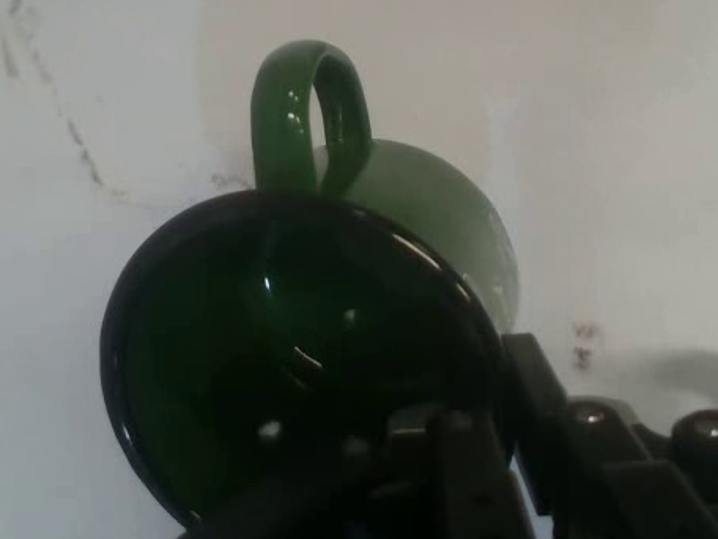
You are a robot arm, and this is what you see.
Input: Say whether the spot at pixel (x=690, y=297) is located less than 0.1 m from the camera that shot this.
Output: No.
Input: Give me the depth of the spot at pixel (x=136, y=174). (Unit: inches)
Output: It's about 12.8 in away.
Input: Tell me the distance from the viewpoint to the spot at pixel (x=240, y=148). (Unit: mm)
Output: That's 315 mm.
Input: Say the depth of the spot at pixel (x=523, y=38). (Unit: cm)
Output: It's 29.3 cm away.
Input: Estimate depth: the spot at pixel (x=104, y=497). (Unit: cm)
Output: Looks like 33.3 cm.
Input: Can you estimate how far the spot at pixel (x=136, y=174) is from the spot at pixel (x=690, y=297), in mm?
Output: They're about 182 mm apart.
